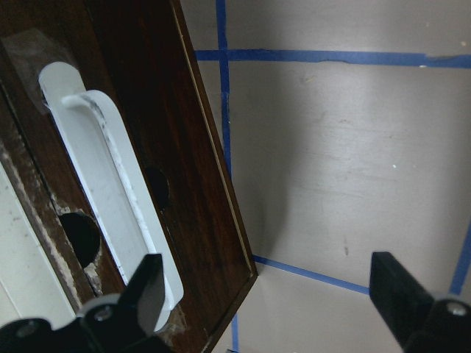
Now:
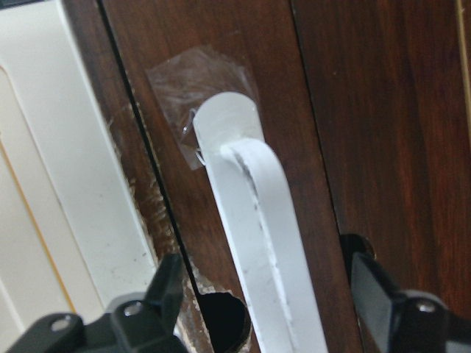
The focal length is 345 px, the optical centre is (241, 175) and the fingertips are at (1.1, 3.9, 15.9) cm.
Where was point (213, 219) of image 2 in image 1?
[61, 153]
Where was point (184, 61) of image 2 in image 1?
[26, 36]
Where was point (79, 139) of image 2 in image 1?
out of view
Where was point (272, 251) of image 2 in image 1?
[118, 153]
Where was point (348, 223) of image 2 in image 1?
[148, 160]
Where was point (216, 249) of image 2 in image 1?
[66, 177]
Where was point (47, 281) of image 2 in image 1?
out of view
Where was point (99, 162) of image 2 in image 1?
out of view
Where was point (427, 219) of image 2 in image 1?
[191, 158]
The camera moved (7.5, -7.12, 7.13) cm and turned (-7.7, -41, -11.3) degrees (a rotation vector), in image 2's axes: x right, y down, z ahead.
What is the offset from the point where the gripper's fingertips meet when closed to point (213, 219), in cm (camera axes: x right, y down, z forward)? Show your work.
Same point in image 1: (61, 153)
Lens distortion: small
With the camera's turn undone = (61, 153) rotated by (7.7, 41, 11.3) degrees = (333, 99)
Shift in x = 333 - 213 = 120 px
Pixels from centre = 333 - 241 = 92 px
Depth = (focal length * move right - pixels from centre * move ahead) / shift = (345 * 7.5 - 92 * 7.13) / 120 = (2587.5 - 655.96) / 120 = 1931.54 / 120 = 16.1 cm
Right of the camera = (x - centre x) * depth / focal length = (213 - 241) * 16.1 / 345 = -1.3 cm
Down from the camera = (y - centre y) * depth / focal length = (219 - 175) * 16.1 / 345 = 2.1 cm
Offset = (right, down, depth) - fingertips = (-1.3, 2.1, 16.1) - (1.1, 3.9, 15.9) = (-2.4, -1.8, 0.2) cm
Between the fingers? maybe
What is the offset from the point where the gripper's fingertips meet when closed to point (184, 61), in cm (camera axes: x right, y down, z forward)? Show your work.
Same point in image 1: (26, 36)
Lens distortion: small
With the camera's turn undone = (26, 36) rotated by (7.7, 41, 11.3) degrees = (324, -15)
Shift in x = 324 - 184 = 140 px
Pixels from centre = 324 - 241 = 83 px
Depth = (focal length * move right - pixels from centre * move ahead) / shift = (345 * 7.5 - 83 * 7.13) / 140 = (2587.5 - 591.79) / 140 = 1995.71 / 140 = 14.3 cm
Right of the camera = (x - centre x) * depth / focal length = (184 - 241) * 14.3 / 345 = -2.4 cm
Down from the camera = (y - centre y) * depth / focal length = (61 - 175) * 14.3 / 345 = -4.7 cm
Offset = (right, down, depth) - fingertips = (-2.4, -4.7, 14.3) - (1.1, 3.9, 15.9) = (-3.5, -8.6, -1.6) cm
Between the fingers? no
